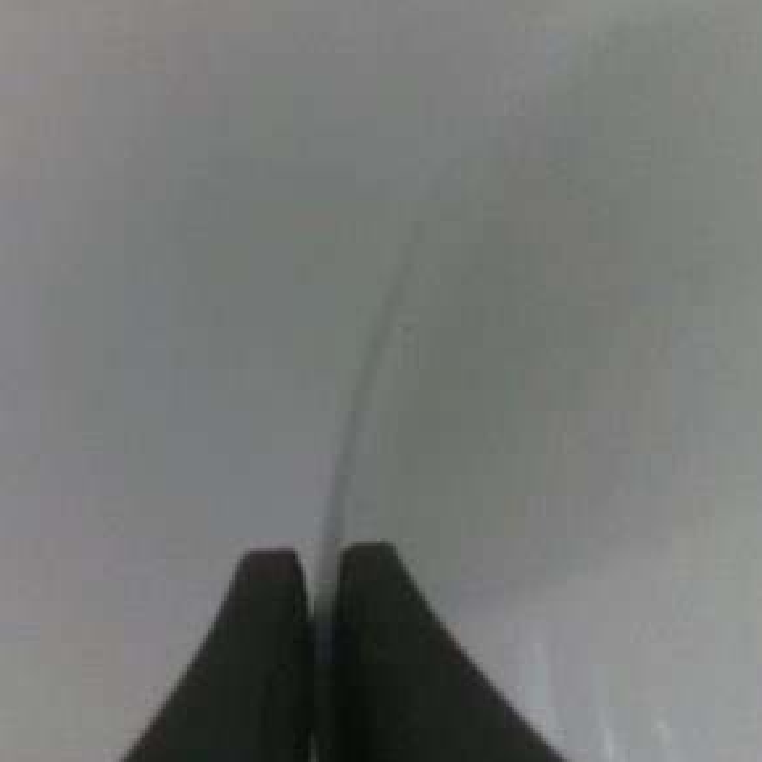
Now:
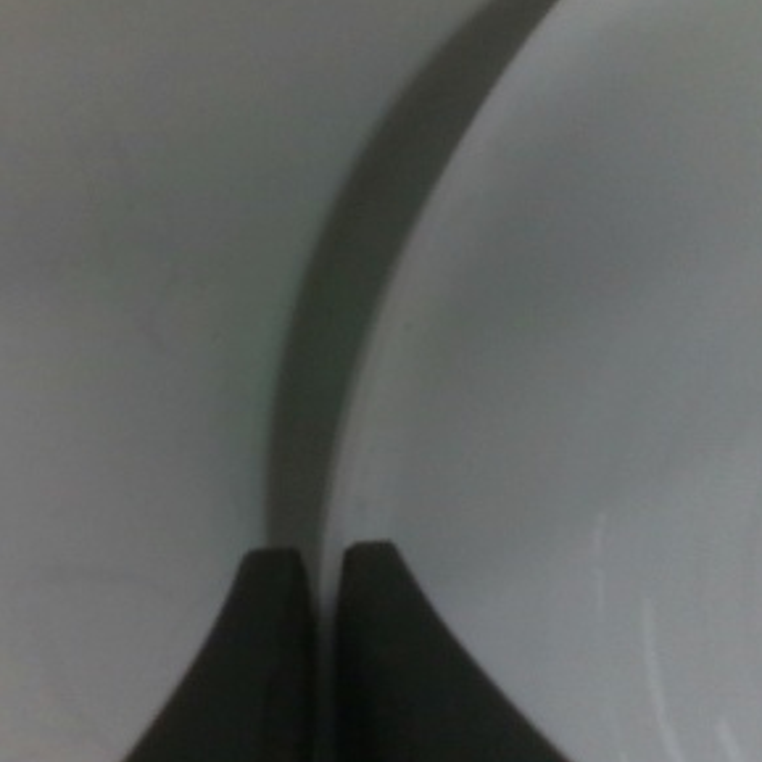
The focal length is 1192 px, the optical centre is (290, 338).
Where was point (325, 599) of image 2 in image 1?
on the gripper
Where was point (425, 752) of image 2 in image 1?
on the gripper
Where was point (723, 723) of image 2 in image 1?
out of view
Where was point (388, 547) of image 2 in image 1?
on the gripper
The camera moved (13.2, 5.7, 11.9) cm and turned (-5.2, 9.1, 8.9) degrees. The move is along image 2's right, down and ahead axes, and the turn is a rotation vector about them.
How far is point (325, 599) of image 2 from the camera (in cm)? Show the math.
Same point in image 1: it moves with the camera, so can't triangulate
Estimated depth ≈ 14.8 cm
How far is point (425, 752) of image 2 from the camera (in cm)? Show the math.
Same point in image 1: it moves with the camera, so can't triangulate
Estimated depth ≈ 8.1 cm
